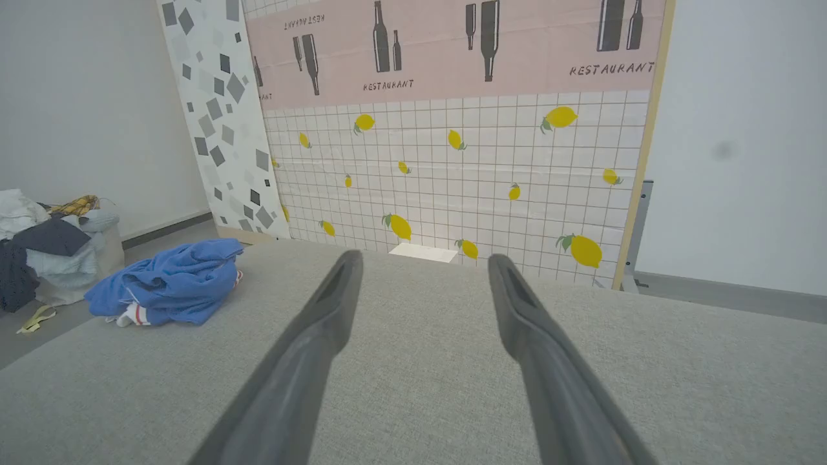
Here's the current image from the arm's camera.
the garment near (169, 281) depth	38 centimetres
